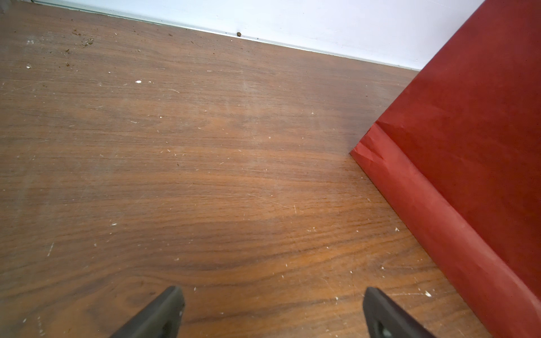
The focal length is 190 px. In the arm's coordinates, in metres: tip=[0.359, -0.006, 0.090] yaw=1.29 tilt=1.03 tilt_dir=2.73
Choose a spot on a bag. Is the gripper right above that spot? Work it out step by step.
Bag: pixel (468, 147)
Spot straight below the gripper: (252, 290)
Error right in the picture ≈ 0.161 m
Error up in the picture ≈ 0.091 m
Picture right, in the arm's axes = (cos(yaw), sin(yaw)) = (cos(1.29), sin(1.29)) = (0.277, 0.961)
Picture up, in the arm's axes = (-sin(yaw), cos(yaw)) = (-0.961, 0.277)
Move = error right × picture right + error up × picture up = 0.161 × (0.277, 0.961) + 0.091 × (-0.961, 0.277) = (-0.043, 0.180) m
New position = tip + move = (0.359, -0.006) + (-0.043, 0.180) = (0.316, 0.174) m
Distance to move = √((-0.043)² + 0.180²) = 0.185 m
Lined up (within 0.02 m)? 0.185 ≥ 0.02, so no
